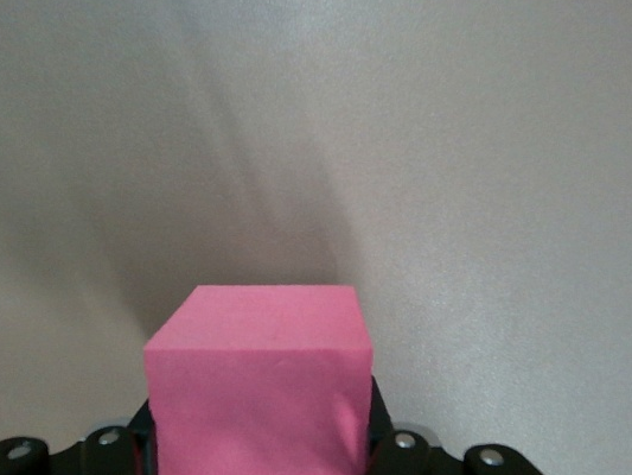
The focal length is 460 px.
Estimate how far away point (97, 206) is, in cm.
18.3
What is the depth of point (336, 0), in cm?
16.9
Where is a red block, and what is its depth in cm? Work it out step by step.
Pixel: (260, 371)
Edge pixels: (149, 401), (369, 401)
Apparent span = 369 − 149 = 220 px
Real span ≈ 5.7 cm
Distance from the camera = focal length × real span ÷ apparent span = 460 × 5.7 ÷ 220 = 11.9 cm
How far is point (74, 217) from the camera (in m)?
0.184
